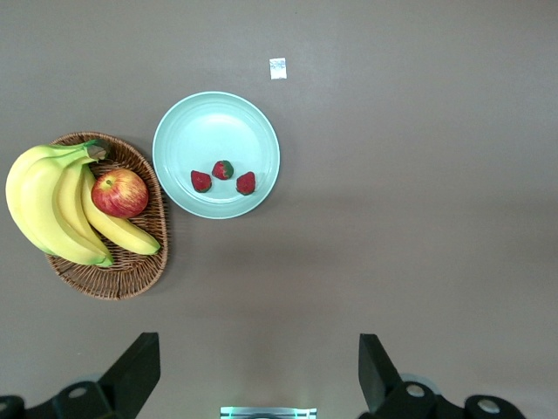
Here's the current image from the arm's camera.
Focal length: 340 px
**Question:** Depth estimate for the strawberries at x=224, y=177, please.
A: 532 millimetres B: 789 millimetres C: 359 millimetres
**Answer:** A: 532 millimetres

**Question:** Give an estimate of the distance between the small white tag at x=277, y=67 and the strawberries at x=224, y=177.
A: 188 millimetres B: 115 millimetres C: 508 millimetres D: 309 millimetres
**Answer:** A: 188 millimetres

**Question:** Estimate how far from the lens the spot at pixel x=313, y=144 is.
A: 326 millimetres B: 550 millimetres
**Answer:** B: 550 millimetres

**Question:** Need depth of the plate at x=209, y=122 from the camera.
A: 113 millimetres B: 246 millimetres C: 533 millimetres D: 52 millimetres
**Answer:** C: 533 millimetres

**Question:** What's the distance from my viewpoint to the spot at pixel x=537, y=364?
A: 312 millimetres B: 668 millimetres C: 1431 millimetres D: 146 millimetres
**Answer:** B: 668 millimetres

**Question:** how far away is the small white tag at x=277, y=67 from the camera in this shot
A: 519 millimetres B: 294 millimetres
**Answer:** A: 519 millimetres

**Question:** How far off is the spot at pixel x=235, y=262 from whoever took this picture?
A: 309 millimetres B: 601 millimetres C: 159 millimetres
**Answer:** B: 601 millimetres

